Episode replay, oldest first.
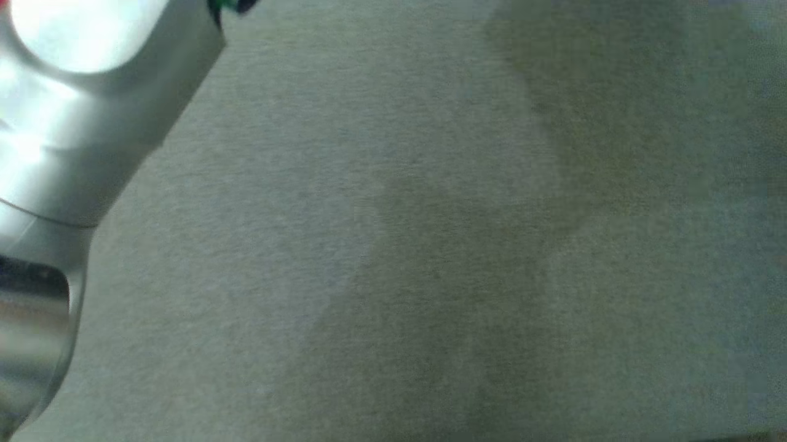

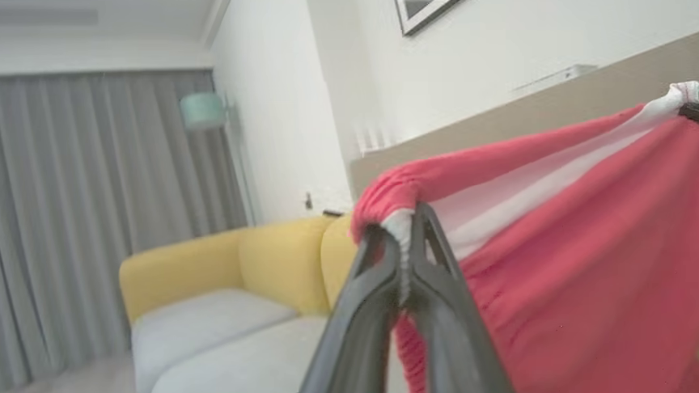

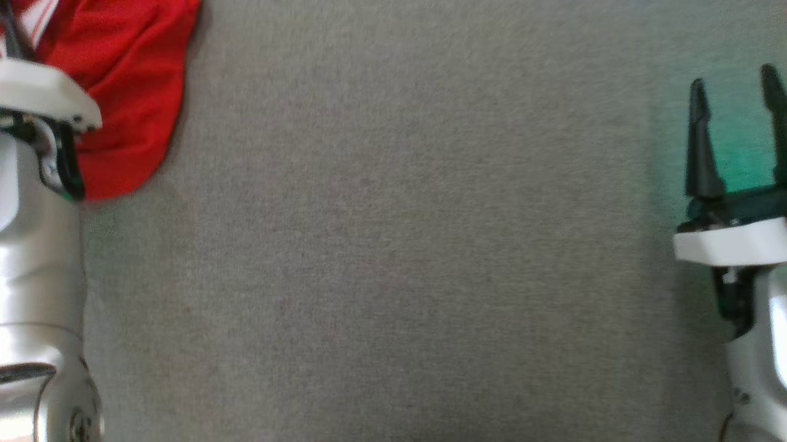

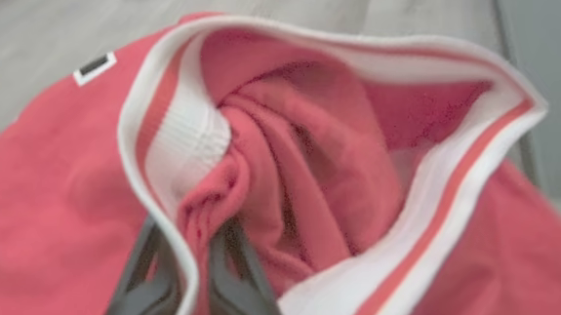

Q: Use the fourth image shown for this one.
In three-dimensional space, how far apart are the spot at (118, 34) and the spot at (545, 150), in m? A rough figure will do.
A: 1.0m
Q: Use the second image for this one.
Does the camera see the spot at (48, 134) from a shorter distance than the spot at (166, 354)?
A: no
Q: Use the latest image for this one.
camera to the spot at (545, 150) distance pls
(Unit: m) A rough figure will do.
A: 0.6m
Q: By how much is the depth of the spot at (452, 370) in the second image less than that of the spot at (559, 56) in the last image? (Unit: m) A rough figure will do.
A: 0.6m
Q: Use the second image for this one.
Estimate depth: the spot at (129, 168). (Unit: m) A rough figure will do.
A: 3.2m
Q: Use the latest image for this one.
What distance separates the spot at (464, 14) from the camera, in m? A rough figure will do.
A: 1.3m
